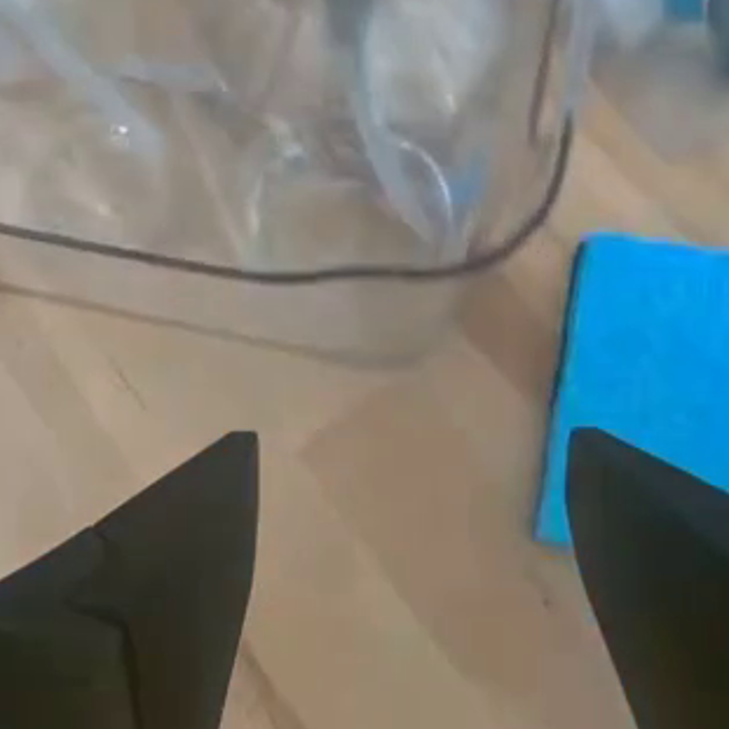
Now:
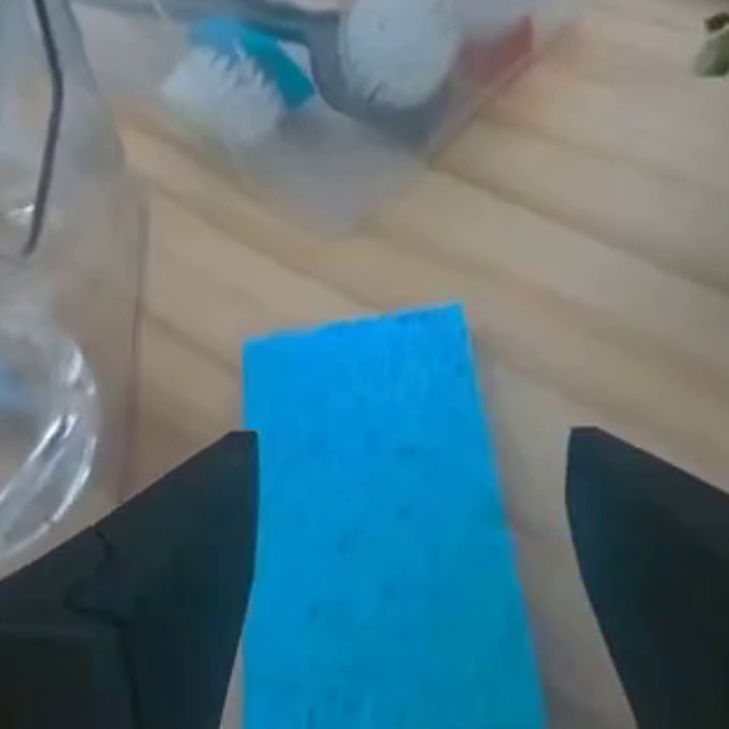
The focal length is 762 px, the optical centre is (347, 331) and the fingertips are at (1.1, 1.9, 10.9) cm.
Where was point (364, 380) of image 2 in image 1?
[681, 301]
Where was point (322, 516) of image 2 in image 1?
[624, 401]
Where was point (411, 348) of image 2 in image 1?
[724, 286]
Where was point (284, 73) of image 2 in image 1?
out of view
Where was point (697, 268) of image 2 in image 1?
out of view
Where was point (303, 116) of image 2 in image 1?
[679, 36]
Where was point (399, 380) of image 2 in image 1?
[708, 312]
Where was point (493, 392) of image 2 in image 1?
out of view
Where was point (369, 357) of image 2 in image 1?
[688, 283]
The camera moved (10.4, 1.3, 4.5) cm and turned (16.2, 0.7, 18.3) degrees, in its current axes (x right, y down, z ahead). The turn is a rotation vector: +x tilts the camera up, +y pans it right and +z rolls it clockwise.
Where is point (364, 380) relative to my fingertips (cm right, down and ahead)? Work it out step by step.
Same point in image 1: (681, 301)
Lens distortion: small
Without the rotation = (681, 301) rotated by (-16.2, -0.7, -18.3) degrees = (681, 412)
Disparity in x = 681 - 364 = 317 px
Pixels from centre = 681 - 347 = 334 px
Depth = (focal length * move right - pixels from centre * move ahead) / disparity = (762 * 10.4 - 334 * 4.5) / 317 = (7924.8 - 1503) / 317 = 6421.8 / 317 = 20.3 cm
Right of the camera = (x - centre x) * depth / focal length = (364 - 347) * 20.3 / 762 = 0.5 cm
Down from the camera = (y - centre y) * depth / focal length = (380 - 331) * 20.3 / 762 = 1.3 cm
From the fingertips = (right, down, depth) - fingertips = (0.5, 1.3, 20.3) - (1.1, 1.9, 10.9) = (-0.6, -0.6, 9.4) cm
Would the fingertips close on that exact spot? no
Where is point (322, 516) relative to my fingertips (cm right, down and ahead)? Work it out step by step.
Same point in image 1: (624, 401)
Lens distortion: small
Without the rotation = (624, 401) rotated by (-16.2, -0.7, -18.3) degrees = (671, 529)
Disparity in x = 671 - 322 = 349 px
Pixels from centre = 671 - 347 = 324 px
Depth = (focal length * move right - pixels from centre * move ahead) / disparity = (762 * 10.4 - 324 * 4.5) / 349 = (7924.8 - 1458) / 349 = 6466.8 / 349 = 18.5 cm
Right of the camera = (x - centre x) * depth / focal length = (322 - 347) * 18.5 / 762 = -0.6 cm
Down from the camera = (y - centre y) * depth / focal length = (516 - 331) * 18.5 / 762 = 4.5 cm
From the fingertips = (right, down, depth) - fingertips = (-0.6, 4.5, 18.5) - (1.1, 1.9, 10.9) = (-1.7, 2.6, 7.6) cm
Would the fingertips close on that exact spot? no
